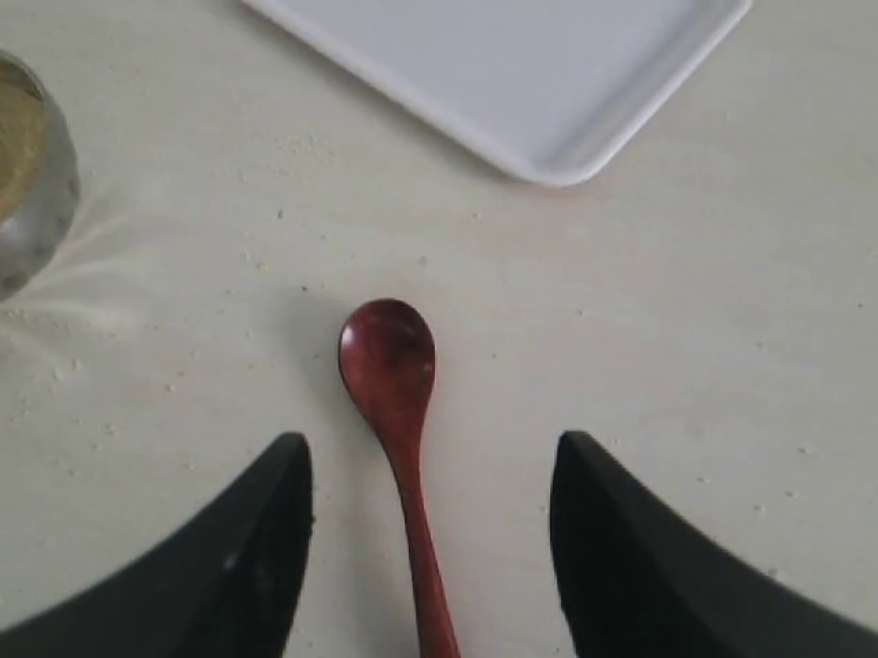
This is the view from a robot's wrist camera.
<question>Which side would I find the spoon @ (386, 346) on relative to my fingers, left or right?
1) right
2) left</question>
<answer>2)</answer>
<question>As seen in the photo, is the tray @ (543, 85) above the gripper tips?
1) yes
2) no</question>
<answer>1)</answer>
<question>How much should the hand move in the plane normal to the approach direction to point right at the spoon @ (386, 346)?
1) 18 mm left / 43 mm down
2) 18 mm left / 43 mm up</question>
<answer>1)</answer>
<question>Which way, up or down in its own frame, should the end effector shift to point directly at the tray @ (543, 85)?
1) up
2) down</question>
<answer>1)</answer>
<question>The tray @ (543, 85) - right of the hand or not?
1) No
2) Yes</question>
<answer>2)</answer>
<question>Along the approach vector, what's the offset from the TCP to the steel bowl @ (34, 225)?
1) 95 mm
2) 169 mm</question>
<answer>2)</answer>
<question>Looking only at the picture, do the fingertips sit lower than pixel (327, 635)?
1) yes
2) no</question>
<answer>2)</answer>
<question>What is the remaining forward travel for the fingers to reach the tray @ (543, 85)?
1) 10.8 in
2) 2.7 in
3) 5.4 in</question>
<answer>1)</answer>
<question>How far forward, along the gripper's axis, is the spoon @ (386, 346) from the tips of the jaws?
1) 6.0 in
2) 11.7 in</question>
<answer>1)</answer>
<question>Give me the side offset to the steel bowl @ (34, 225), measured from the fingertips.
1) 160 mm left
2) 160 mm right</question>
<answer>1)</answer>
